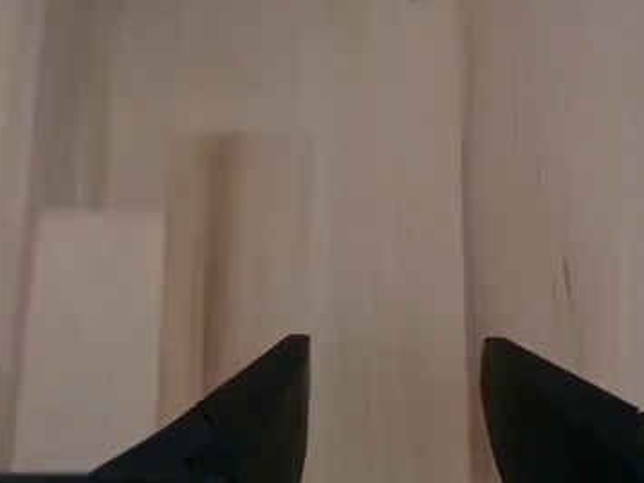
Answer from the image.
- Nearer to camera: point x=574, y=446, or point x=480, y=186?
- point x=574, y=446
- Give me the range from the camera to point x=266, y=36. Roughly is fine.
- 20 centimeters
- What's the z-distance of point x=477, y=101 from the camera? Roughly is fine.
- 19 centimeters
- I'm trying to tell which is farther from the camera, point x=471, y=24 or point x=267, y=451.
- point x=471, y=24
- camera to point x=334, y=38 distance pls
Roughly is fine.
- 20 centimeters
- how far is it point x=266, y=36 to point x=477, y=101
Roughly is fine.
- 7 centimeters
